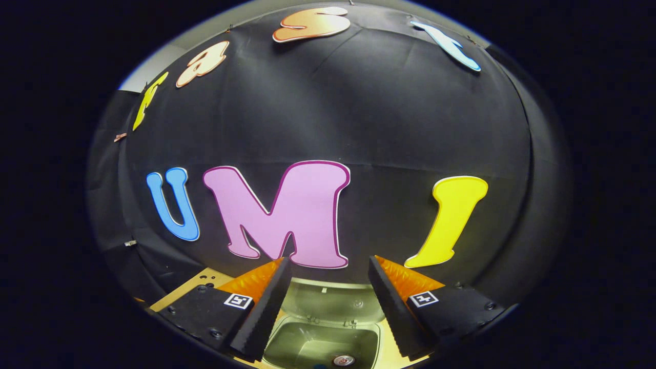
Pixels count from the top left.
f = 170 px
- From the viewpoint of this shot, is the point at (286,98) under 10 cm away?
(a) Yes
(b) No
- (b) No
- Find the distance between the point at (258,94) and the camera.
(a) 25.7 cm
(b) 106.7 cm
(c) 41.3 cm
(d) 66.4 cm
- (a) 25.7 cm
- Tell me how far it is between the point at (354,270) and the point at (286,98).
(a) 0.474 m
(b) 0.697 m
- (a) 0.474 m
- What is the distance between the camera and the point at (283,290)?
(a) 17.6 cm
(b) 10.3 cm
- (b) 10.3 cm
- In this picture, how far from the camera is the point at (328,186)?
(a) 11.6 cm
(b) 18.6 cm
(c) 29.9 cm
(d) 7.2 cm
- (c) 29.9 cm
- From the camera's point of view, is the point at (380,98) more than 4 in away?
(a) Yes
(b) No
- (a) Yes
